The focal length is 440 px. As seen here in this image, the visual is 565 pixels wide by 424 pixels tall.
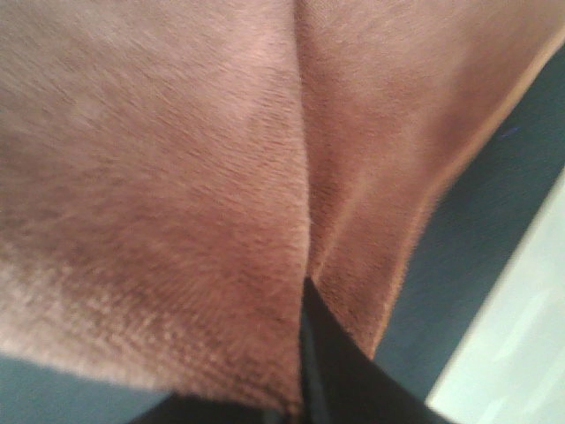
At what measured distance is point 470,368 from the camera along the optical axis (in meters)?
0.263

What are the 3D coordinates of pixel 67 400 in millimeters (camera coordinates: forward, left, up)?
(271, 131, -124)

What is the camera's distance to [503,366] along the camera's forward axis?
0.261m

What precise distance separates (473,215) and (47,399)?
0.273 m

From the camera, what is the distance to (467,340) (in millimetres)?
259

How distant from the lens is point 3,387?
26.8 cm

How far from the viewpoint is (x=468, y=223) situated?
0.241 metres

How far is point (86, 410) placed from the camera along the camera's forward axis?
10.73 inches

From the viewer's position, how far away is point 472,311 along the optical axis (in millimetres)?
252

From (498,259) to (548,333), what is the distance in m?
0.055

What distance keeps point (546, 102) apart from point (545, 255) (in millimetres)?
83

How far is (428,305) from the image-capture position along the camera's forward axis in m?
0.251

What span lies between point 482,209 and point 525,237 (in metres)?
0.029

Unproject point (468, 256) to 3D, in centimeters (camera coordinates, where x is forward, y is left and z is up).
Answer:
(24.6, -10.2, -3.3)
